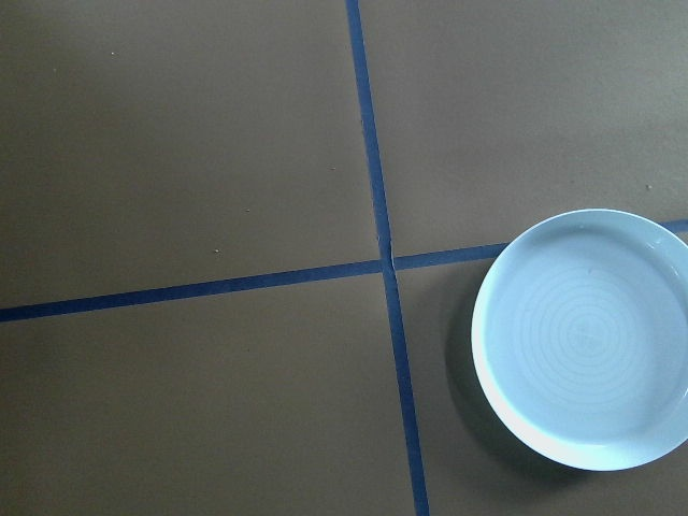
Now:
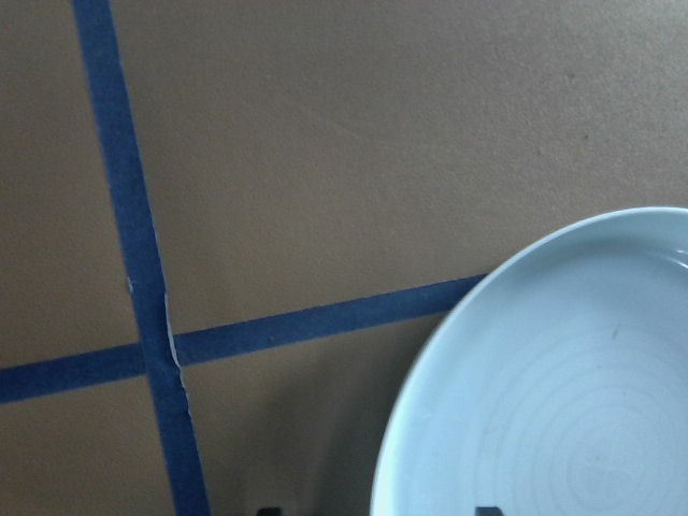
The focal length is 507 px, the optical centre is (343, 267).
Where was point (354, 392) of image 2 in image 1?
[464, 292]
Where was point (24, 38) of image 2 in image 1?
[344, 150]
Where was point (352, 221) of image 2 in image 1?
[464, 218]
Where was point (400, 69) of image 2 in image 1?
[485, 156]
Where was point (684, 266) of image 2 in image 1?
[626, 241]
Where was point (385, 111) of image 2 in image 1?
[479, 173]
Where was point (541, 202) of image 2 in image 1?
[553, 212]
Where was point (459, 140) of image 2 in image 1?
[512, 185]
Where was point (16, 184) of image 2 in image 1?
[338, 201]
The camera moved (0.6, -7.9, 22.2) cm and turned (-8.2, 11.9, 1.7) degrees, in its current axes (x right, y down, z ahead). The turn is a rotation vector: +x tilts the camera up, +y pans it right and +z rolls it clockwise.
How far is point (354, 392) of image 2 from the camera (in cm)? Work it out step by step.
In image 1: (464, 292)
Lens distortion: small
Corrected for the turn = (464, 292) rotated by (8.2, -11.9, -1.7) degrees = (356, 217)
Disparity in y = 217 − 392 = -175 px
Pixels from centre = 217 − 267 = -50 px
Depth = (focal length × move down − pixels from centre × move ahead) ÷ disparity = (507 × (-7.9) − (-50) × 22.2) ÷ (-175) = (-4005.3 − (-1110)) ÷ (-175) = -2895.3 ÷ (-175) = 16.5 cm
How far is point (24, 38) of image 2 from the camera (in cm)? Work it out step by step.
In image 1: (344, 150)
Lens distortion: small
Corrected for the turn = (344, 150) rotated by (8.2, -11.9, -1.7) degrees = (230, 68)
Disparity in x = 230 − 24 = 206 px
Pixels from centre = 230 − 343 = -113 px
Depth = (focal length × move right − pixels from centre × move ahead) ÷ disparity = (507 × 0.6 − (-113) × 22.2) ÷ 206 = (304.2 − (-2508.6)) ÷ 206 = 2812.8 ÷ 206 = 13.7 cm
